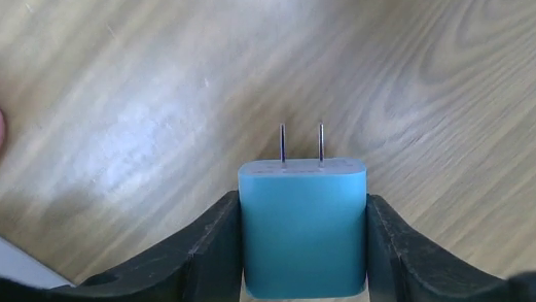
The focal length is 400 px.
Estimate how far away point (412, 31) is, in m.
0.16
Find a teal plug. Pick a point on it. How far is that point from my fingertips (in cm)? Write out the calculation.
Where the fingertips would meet: pixel (307, 200), depth ≈ 14.9 cm
Teal plug: pixel (302, 206), depth ≈ 12.2 cm
Forward = object depth - fingertip depth = 12.2 - 14.9 = -2.7 cm
Right of the fingertips ≈ 0.0 cm
Down from the fingertips ≈ -0.1 cm
Straight-line distance = sqrt(forward^2 + right^2 + down^2) = sqrt((-2.7)^2 + 0.0^2 + (-0.1)^2) = 2.7 cm
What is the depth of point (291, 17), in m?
0.15
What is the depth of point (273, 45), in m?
0.15
